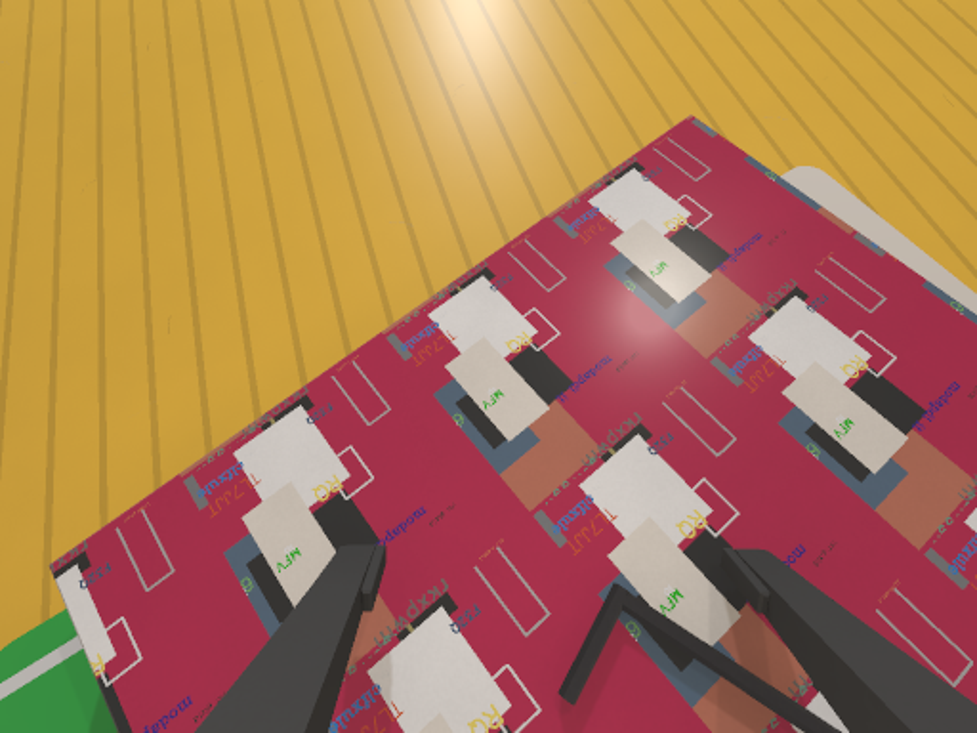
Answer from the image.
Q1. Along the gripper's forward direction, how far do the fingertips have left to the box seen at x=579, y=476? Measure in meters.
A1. The axial distance from the jaws to the box seen at x=579, y=476 is 0.014 m.

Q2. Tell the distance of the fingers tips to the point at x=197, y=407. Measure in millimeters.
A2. Right now, the point at x=197, y=407 is 121 mm from the gripper tips.

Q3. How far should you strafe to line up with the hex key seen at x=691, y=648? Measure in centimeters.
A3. Compared with the fingertips, the hex key seen at x=691, y=648 sits off to the side by 2.5 cm to the right.

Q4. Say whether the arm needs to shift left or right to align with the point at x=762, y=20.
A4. To reach the point at x=762, y=20, the hand has to go right.

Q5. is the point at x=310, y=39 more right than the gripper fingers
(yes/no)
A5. No.

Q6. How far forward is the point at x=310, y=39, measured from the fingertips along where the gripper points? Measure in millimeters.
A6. Counting only the direction the gripper points, the point at x=310, y=39 is ahead of the jaw tips by 165 mm.

